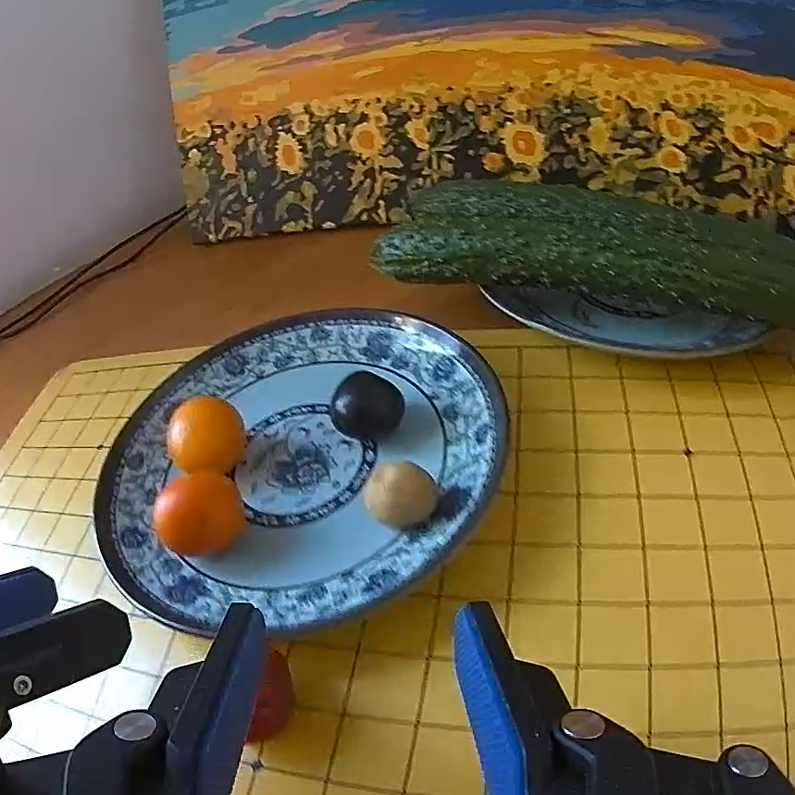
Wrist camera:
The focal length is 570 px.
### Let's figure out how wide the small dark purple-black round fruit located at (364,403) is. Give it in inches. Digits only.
1.1

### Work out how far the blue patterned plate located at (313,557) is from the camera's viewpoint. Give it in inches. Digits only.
8.0

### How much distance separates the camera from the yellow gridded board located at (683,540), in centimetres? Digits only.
17.7

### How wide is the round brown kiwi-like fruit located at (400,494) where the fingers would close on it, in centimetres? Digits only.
2.4

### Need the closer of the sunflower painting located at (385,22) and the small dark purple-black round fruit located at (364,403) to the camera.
small dark purple-black round fruit

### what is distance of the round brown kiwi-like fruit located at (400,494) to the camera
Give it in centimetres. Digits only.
19.0

